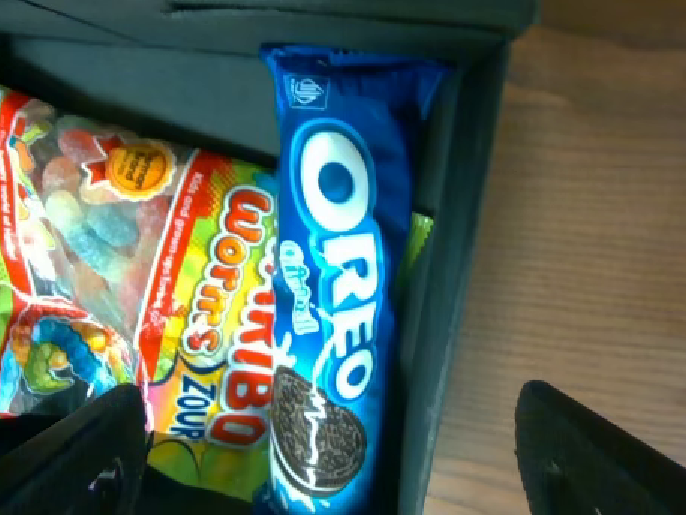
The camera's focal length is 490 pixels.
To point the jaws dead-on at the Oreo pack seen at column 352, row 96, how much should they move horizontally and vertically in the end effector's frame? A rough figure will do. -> right: 1 cm / up: 5 cm
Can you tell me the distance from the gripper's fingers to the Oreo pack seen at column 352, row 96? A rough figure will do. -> 9 cm
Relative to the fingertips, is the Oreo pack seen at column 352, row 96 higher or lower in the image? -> higher
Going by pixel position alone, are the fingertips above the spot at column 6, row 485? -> yes
